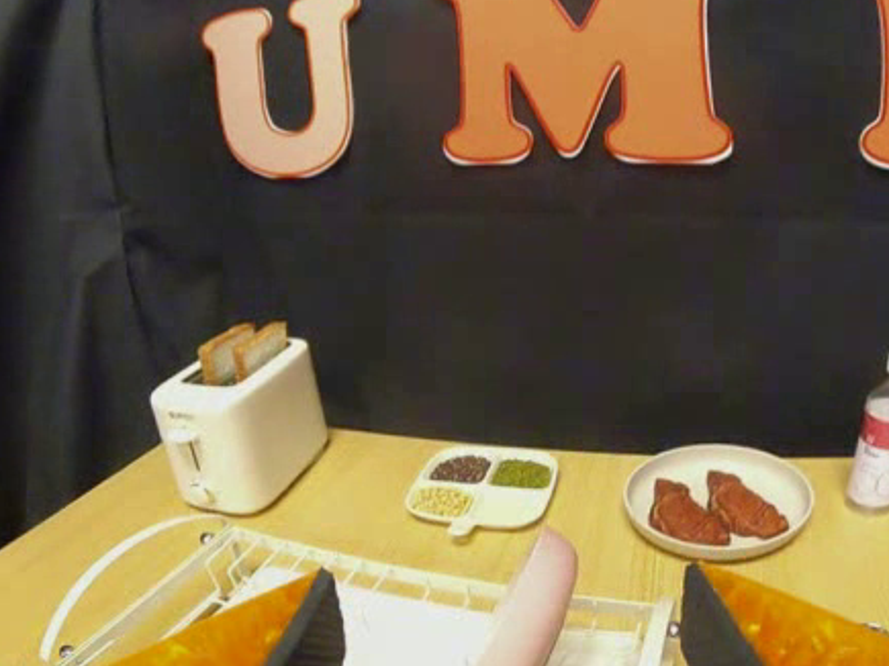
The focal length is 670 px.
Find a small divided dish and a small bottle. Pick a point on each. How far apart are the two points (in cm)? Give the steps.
Small divided dish: pixel (485, 487), depth ~ 68.2 cm
Small bottle: pixel (885, 430), depth ~ 54.6 cm
Offset in the image plane ~ 38.7 cm
Depth offset = 68.2 - 54.6 = 13.6 cm
Straight-line distance = sqrt(offset in the image plane**2 + depth offset**2) = sqrt(38.7**2 + 13.6**2) = 41.0 cm
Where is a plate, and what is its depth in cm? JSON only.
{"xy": [720, 540], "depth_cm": 55.1}
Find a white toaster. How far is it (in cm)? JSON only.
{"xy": [240, 432], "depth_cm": 60.8}
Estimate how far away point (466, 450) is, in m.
0.764
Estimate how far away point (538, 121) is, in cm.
74.0
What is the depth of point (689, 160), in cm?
70.0
